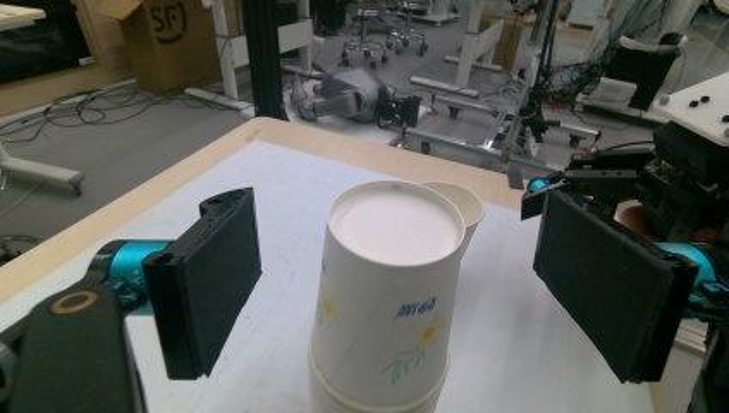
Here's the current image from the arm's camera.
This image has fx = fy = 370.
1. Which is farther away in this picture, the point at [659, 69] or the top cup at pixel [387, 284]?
the point at [659, 69]
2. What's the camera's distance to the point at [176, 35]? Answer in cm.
214.1 cm
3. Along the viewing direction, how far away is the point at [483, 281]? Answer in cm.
36.6 cm
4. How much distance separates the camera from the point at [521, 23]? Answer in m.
2.906 m
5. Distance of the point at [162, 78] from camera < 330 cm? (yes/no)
yes
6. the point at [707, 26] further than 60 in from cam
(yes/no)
yes
